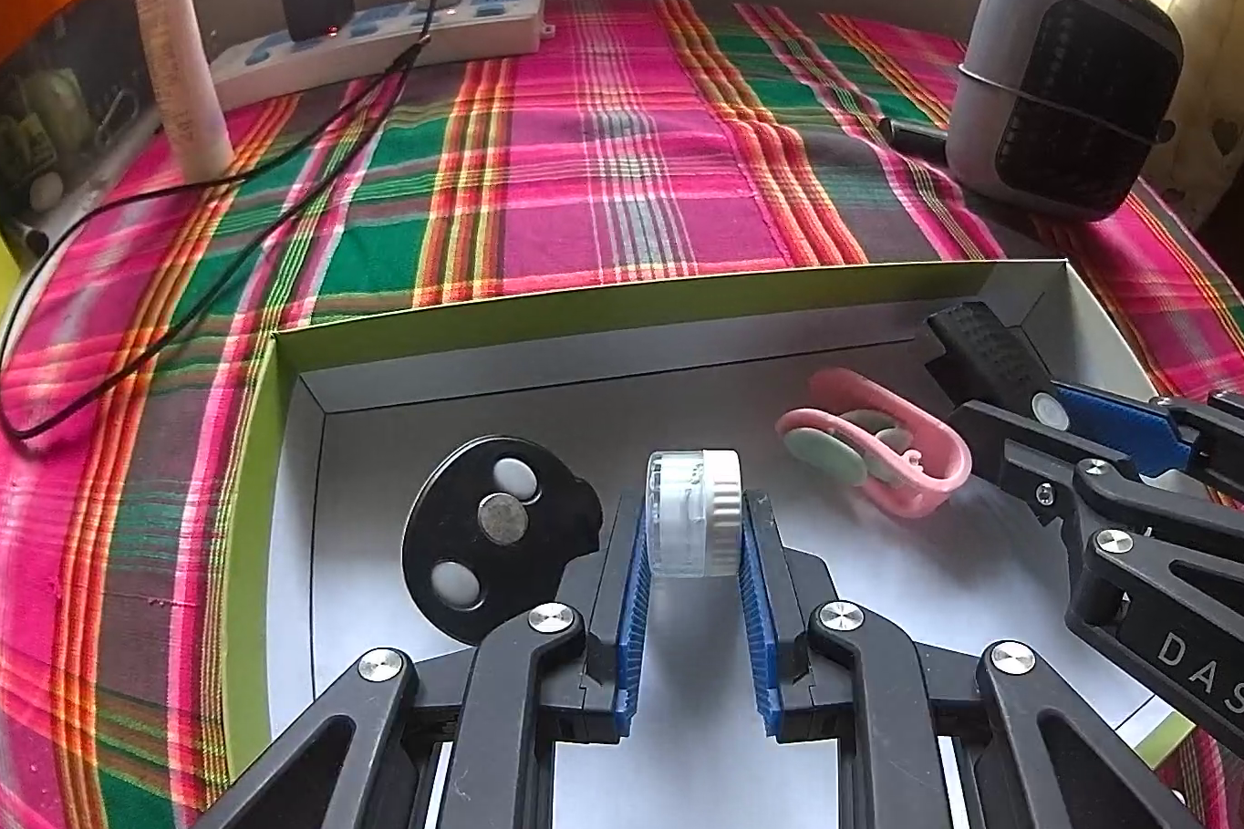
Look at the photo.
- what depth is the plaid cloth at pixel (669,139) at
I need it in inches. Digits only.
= 9.2
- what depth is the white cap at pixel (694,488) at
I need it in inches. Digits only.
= 4.2
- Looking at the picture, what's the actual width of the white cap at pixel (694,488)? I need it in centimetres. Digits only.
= 1.8
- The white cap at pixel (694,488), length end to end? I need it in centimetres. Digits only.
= 2.6
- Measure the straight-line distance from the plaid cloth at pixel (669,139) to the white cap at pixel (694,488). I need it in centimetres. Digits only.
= 17.7
